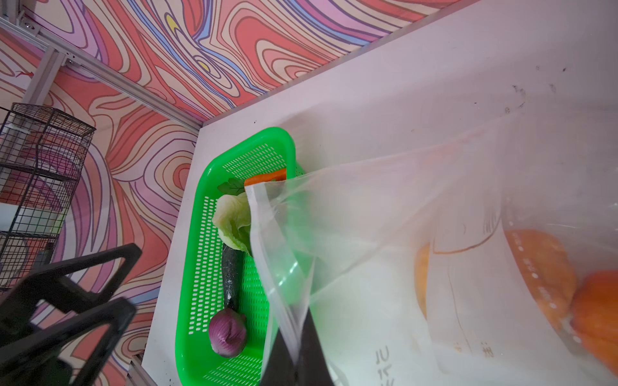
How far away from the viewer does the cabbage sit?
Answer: 14.8 inches
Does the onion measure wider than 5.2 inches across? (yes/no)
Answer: No
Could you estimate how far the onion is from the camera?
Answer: 14.4 inches
